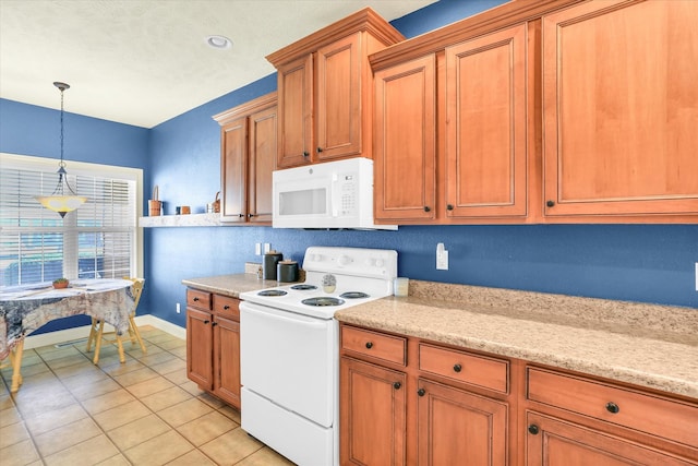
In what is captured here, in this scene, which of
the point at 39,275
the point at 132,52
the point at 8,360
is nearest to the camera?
the point at 132,52

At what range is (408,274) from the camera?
2.33m

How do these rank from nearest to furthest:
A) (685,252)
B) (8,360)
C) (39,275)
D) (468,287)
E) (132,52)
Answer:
(685,252)
(468,287)
(132,52)
(8,360)
(39,275)

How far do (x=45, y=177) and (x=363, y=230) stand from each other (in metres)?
4.03

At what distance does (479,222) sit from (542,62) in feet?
2.44

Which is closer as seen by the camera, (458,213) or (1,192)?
(458,213)

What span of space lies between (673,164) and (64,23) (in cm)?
355

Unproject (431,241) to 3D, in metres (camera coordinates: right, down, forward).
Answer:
(0.52, 0.06, 2.24)

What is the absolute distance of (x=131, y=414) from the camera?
262 cm

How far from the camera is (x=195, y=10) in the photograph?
7.54 feet

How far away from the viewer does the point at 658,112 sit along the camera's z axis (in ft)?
4.25

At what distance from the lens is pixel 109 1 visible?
2205 millimetres

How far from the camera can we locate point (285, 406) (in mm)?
2043

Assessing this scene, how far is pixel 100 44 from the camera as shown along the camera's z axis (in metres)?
2.71

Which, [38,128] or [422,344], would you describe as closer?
[422,344]

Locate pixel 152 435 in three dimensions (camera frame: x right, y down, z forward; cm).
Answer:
(-132, 136, 236)

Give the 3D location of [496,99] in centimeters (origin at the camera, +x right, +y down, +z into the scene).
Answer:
(70, -63, 166)

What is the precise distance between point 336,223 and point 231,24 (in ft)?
5.31

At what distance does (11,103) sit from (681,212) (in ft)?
18.6

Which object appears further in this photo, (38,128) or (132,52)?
(38,128)

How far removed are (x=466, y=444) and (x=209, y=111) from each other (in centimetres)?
401

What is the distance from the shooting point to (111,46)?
2.75 m

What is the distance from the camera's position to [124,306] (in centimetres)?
353
